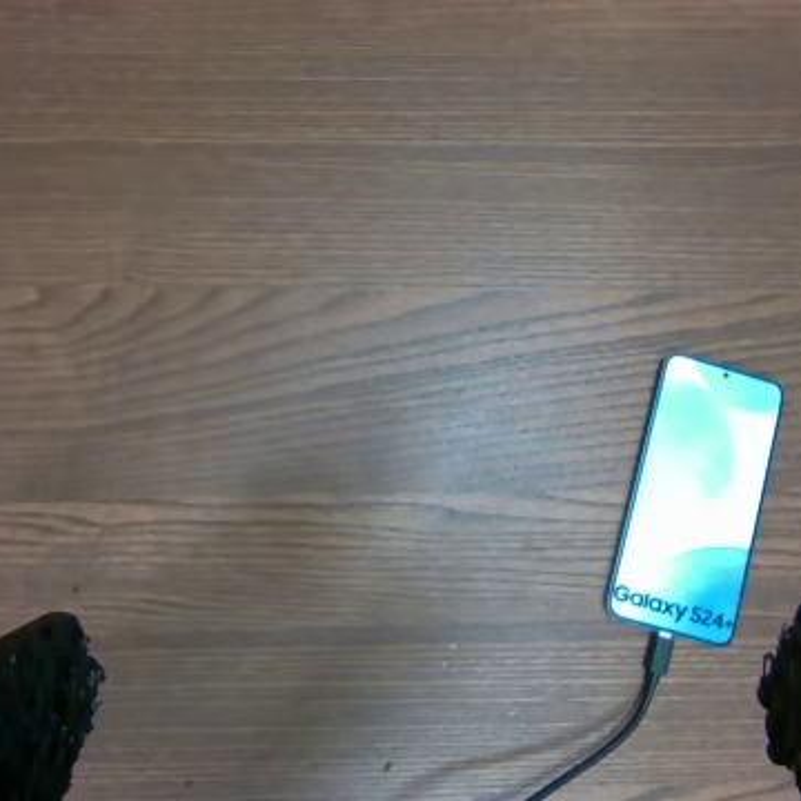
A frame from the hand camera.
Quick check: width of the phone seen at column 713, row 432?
7.5 centimetres
